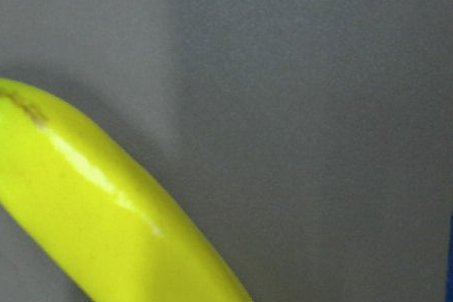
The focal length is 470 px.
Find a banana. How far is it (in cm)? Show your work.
Position in the image: (83, 198)
Edges: (93, 299), (191, 222)
Size in the image = √((191 − 93)² + (299 − 222)²) = 125 px
Actual size ≈ 3.6 cm
Depth = focal length × actual size ÷ size in the image = 470 × 3.6 ÷ 125 = 13.5 cm
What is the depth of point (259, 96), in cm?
16.2
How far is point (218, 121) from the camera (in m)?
0.163
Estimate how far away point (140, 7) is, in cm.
16.3
